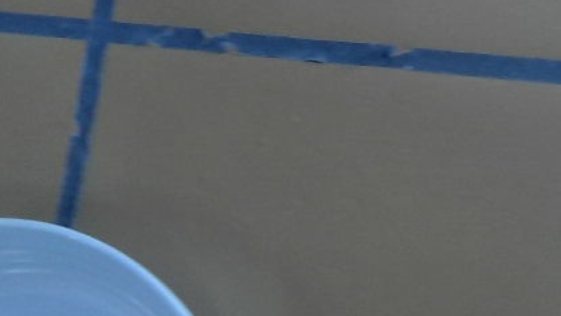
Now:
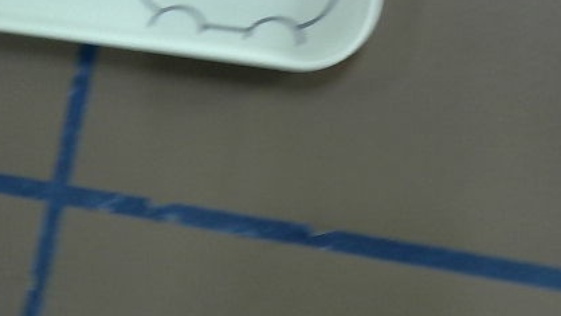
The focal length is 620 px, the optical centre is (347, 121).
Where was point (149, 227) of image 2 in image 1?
[205, 60]
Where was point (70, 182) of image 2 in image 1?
[113, 18]
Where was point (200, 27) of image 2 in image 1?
out of view
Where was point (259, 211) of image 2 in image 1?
[326, 33]
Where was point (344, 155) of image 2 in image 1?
out of view
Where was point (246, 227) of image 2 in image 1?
[312, 51]
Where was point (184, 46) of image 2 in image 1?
out of view
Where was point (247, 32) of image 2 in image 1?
out of view
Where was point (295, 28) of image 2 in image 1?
out of view
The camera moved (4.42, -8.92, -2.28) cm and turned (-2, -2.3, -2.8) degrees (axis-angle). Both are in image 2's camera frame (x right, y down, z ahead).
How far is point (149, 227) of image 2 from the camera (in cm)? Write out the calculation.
Match in image 1: (205, 60)
Lens distortion: small
Without the rotation = (205, 60) rotated by (2, 2.3, 2.8) degrees = (234, 32)
Parallax in y = 32 - 227 = -195 px
Pixels from centre = 32 - 121 = -89 px
Depth = (focal length * move down - pixels from centre * move ahead) / parallax = (620 * (-8.92) - (-89) * (-2.28)) / (-195) = (-5530.4 - 202.92) / (-195) = -5733.32 / (-195) = 29.4 cm
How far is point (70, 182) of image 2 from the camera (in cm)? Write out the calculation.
Match in image 1: (113, 18)
Lens distortion: small
Without the rotation = (113, 18) rotated by (2, 2.3, 2.8) degrees = (145, -13)
Parallax in y = -13 - 182 = -195 px
Pixels from centre = -13 - 121 = -134 px
Depth = (focal length * move down - pixels from centre * move ahead) / parallax = (620 * (-8.92) - (-134) * (-2.28)) / (-195) = (-5530.4 - 305.52) / (-195) = -5835.92 / (-195) = 29.9 cm
